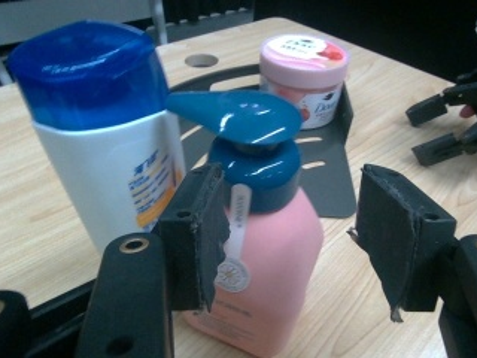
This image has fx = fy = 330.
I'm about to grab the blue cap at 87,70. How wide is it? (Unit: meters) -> 0.043 meters
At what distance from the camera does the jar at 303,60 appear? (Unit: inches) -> 12.9 inches
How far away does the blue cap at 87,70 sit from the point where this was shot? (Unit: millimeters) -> 94 millimeters
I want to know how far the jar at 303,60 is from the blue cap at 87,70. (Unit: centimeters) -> 26.7 centimeters
